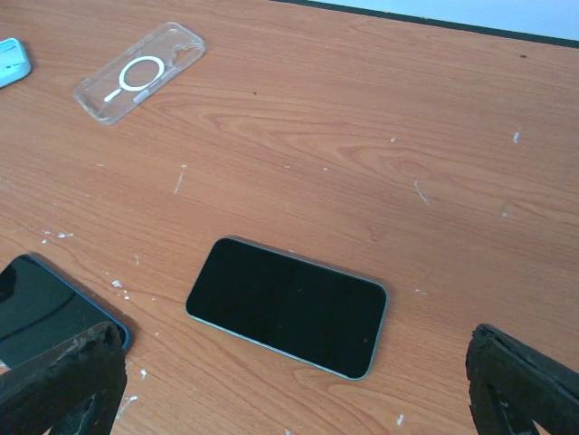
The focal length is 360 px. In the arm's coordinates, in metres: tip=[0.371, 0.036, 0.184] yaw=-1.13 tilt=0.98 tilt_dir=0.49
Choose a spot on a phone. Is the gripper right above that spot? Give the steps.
Phone: at (314, 313)
Going straight down, the gripper lands at: (315, 378)
Offset right in the image: about 0.001 m
Offset up in the image: about 0.045 m
Image right, in the arm's axes = (cos(yaw), sin(yaw)) = (cos(-1.13), sin(-1.13)) = (0.427, -0.904)
Image up, in the arm's axes = (-sin(yaw), cos(yaw)) = (0.904, 0.427)
Move = offset right * image right + offset up * image up = 0.001 * (0.427, -0.904) + 0.045 * (0.904, 0.427) = (0.041, 0.018) m
New position = tip + move = (0.371, 0.036) + (0.041, 0.018) = (0.412, 0.054) m
Length of the move = sqrt(0.041^2 + 0.018^2) = 0.045 m
Lined up (within 0.02 m)? 0.045 >= 0.02, so no
